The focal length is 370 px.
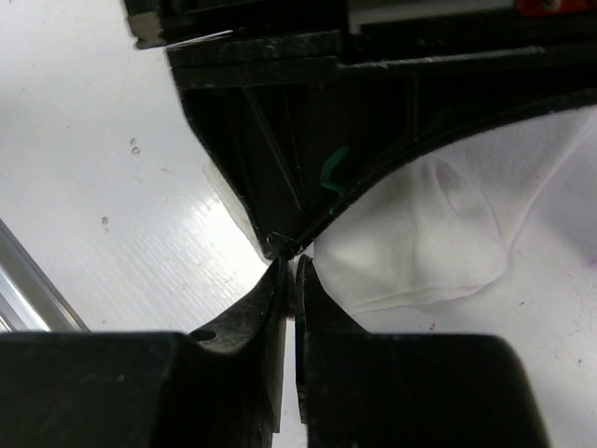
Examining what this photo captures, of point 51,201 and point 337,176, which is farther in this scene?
point 51,201

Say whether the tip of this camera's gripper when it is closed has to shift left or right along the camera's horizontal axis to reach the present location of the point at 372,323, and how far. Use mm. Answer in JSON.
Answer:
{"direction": "right", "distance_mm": 34}

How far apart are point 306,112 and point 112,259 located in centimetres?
14.0

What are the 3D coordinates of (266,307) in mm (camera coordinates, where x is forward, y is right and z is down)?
(93, -10, 22)

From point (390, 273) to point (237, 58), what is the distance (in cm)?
10.8

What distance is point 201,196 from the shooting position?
17.6cm

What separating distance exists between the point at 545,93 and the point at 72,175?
209mm

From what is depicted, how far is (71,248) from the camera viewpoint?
189 mm

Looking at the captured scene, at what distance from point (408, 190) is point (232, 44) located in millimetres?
100

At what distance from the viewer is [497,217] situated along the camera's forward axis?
149 mm

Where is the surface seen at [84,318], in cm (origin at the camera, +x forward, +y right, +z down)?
(18.6, -11.4, 4.9)

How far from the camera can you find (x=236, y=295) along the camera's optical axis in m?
0.170

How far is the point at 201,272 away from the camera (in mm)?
174

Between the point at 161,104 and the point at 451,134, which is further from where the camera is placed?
the point at 161,104

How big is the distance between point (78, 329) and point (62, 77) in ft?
0.441

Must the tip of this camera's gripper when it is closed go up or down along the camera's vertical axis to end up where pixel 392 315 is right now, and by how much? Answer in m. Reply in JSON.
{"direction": "down", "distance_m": 0.021}

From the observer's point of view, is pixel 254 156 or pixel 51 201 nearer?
pixel 254 156

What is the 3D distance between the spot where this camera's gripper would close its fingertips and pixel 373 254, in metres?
0.036

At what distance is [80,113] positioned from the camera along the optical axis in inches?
7.55

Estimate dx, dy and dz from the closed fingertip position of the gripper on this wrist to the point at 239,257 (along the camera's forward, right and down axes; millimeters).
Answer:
(21, -26, -2)

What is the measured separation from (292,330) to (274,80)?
0.181 ft

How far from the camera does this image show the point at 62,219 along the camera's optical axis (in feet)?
0.627

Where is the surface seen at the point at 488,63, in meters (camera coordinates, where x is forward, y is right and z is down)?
(0.062, 0.031, -0.027)

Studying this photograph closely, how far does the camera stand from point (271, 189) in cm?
11.8

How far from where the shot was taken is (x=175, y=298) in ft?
0.578

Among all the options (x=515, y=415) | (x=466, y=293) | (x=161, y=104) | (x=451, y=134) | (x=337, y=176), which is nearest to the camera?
(x=515, y=415)

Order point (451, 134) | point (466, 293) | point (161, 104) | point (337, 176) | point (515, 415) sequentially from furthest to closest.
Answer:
point (161, 104)
point (466, 293)
point (337, 176)
point (451, 134)
point (515, 415)
